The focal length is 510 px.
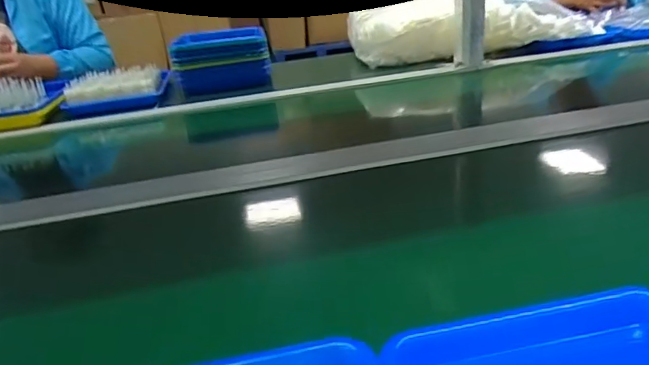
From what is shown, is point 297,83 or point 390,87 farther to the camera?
point 297,83

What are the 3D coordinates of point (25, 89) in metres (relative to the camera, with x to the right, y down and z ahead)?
(-0.744, -0.230, 1.263)

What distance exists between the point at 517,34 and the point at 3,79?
1.34m

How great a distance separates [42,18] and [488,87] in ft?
4.34

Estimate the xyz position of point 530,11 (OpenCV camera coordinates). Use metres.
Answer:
(0.537, -0.445, 1.325)

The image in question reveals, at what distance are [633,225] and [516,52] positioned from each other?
0.57m

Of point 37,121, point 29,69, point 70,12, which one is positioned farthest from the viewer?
point 70,12

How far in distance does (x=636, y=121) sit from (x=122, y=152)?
1.65 meters

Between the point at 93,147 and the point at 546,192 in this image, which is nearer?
the point at 546,192

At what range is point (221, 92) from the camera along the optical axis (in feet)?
4.41

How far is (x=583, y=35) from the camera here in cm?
132.3

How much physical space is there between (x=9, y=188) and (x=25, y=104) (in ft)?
2.09

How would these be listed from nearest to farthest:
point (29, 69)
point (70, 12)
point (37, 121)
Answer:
point (37, 121)
point (29, 69)
point (70, 12)

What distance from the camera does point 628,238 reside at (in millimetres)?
1381

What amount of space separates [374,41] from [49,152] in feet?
3.46

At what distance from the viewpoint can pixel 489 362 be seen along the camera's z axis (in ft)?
1.29

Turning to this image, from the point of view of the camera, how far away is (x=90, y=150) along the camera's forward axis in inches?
65.74

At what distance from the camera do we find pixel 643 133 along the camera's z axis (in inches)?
56.04

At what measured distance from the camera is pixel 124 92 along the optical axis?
3.972 feet

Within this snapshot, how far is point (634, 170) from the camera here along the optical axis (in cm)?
144.5

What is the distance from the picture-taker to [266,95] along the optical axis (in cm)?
132.1

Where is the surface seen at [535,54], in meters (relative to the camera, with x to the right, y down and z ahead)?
(0.551, -0.335, 1.326)
